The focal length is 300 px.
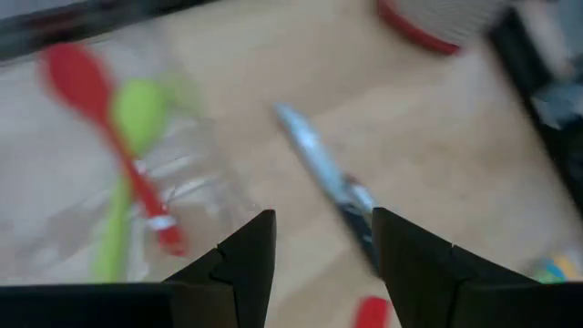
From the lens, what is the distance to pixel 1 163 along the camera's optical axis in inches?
9.04

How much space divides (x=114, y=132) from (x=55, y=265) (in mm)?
114

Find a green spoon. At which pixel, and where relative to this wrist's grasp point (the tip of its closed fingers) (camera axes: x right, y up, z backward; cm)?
(140, 117), offset (-14.4, 6.3, -14.7)

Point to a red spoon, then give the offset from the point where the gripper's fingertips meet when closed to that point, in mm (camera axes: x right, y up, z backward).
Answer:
(104, 128), offset (-171, 52, -138)

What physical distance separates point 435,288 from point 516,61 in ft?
1.654

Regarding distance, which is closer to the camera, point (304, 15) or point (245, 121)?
point (245, 121)

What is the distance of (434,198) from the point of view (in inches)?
14.16

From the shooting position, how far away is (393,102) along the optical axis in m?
0.363

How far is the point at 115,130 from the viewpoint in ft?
0.817

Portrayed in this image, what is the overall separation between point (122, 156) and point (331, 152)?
0.659ft

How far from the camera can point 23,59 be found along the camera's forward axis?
0.244 m

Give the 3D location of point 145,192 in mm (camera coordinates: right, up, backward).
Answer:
(-122, -21, -241)

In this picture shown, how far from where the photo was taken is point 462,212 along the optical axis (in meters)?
0.371

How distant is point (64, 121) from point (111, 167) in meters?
0.054

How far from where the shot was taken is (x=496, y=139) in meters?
0.410

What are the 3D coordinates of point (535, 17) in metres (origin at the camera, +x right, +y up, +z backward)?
(0.391, 0.242, -0.474)

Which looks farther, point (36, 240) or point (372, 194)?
point (372, 194)

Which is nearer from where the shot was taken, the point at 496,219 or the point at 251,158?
the point at 251,158

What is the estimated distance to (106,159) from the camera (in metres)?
0.253
